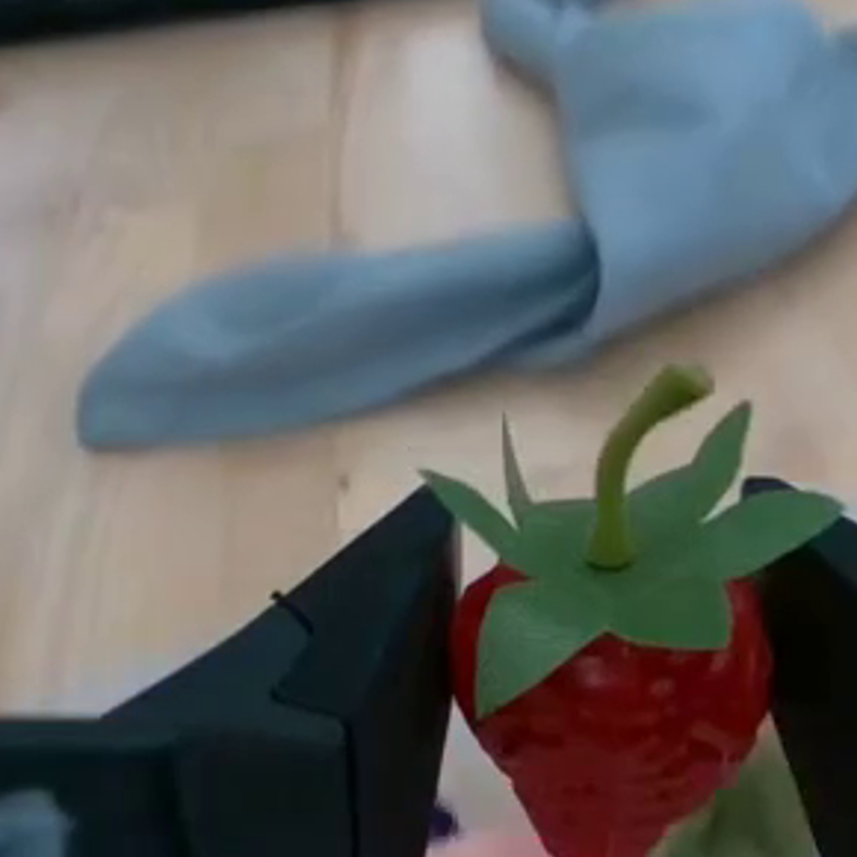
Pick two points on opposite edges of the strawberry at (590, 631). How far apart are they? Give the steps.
Real size ≈ 4.0 cm
Opposite edges: (464, 711), (809, 494)
Size in the image = √((809 − 464)² + (711 − 494)²) = 408 px
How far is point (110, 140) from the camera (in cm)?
38.4
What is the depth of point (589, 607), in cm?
8.4
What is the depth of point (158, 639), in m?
0.217
